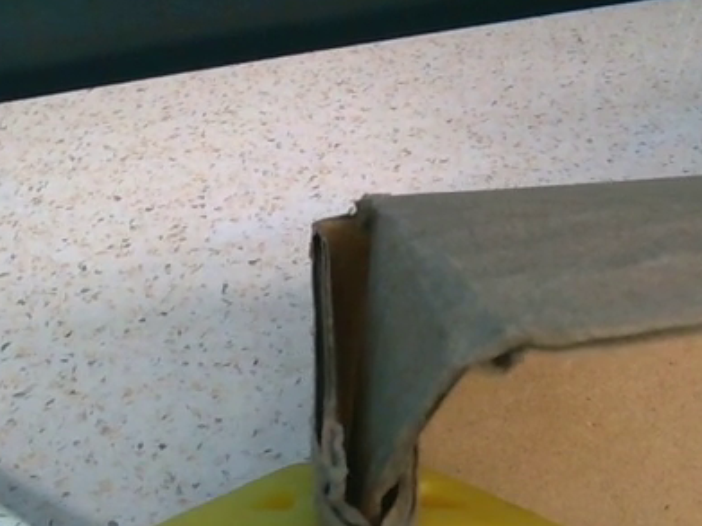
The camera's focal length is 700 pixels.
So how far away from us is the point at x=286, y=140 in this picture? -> 0.361 m.
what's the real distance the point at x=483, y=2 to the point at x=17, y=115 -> 0.301 m.
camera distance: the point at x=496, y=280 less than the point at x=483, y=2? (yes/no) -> Yes.
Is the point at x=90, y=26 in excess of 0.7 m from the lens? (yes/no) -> No.
